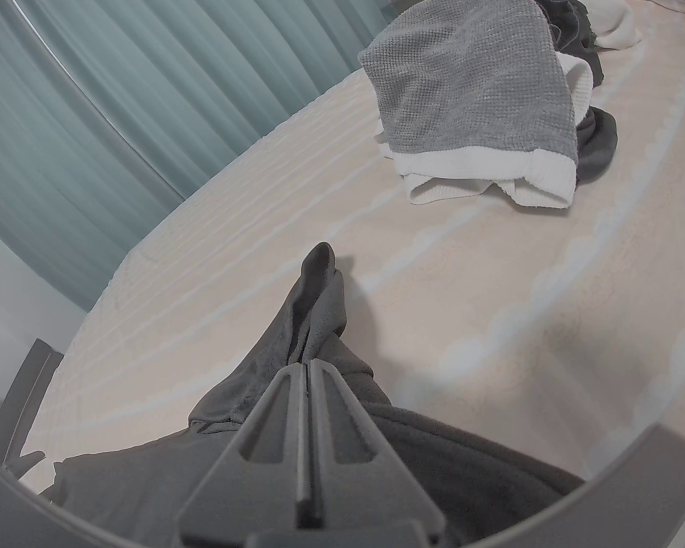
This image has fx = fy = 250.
Operator: What's the depth to point [486, 192], in inches? Leave out the unit.
Robot: 6.7
Operator: Let me know the depth of point [523, 265]. [inches] Leave out the unit.
Robot: 5.0
Operator: Out of point [503, 407] and point [220, 226], which one is the farther away?
Robot: point [220, 226]
Operator: Is the separation between point [439, 167] and the camera under 15 inches? (Y/N)
Robot: Y
Operator: Which is farther away in this picture, point [234, 120] or point [488, 350]?
Robot: point [234, 120]
Operator: What's the as-the-crow-flies distance from point [488, 350] to point [234, 120], in inches? Leave out the unit.
Robot: 54.8
